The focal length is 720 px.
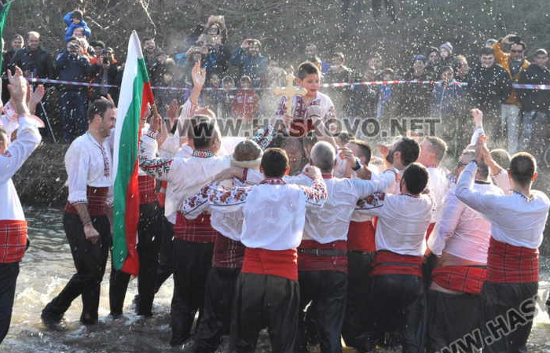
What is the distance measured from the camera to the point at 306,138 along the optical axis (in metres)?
7.20

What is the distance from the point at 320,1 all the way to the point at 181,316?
14.8m

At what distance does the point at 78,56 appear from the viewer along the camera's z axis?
43.3 feet

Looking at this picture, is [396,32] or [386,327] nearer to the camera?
[386,327]

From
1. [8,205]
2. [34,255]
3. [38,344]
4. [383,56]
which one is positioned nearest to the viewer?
[8,205]

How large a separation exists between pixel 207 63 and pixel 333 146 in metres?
8.44

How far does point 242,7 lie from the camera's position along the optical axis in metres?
20.2

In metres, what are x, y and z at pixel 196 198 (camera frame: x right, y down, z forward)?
(-0.58, 0.16, 5.40)

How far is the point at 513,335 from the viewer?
566 cm

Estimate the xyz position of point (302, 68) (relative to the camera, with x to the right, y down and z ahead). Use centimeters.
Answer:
(27, -106, 712)

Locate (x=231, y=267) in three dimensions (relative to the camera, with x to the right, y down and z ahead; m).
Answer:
(-0.34, 0.71, 5.68)

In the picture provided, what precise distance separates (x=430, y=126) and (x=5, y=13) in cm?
765

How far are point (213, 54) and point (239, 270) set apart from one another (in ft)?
28.5

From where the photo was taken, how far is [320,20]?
1893 cm

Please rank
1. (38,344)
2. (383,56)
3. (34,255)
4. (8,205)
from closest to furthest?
1. (8,205)
2. (38,344)
3. (34,255)
4. (383,56)

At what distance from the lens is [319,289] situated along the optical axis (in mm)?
5487

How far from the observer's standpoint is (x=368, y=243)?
19.8ft

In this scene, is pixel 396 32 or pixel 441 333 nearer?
pixel 441 333

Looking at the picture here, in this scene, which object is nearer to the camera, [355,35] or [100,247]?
[100,247]

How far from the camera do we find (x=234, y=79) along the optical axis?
44.6ft

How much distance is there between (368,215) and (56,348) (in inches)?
113

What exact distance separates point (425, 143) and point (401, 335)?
5.33ft

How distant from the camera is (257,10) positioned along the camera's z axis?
20049 mm
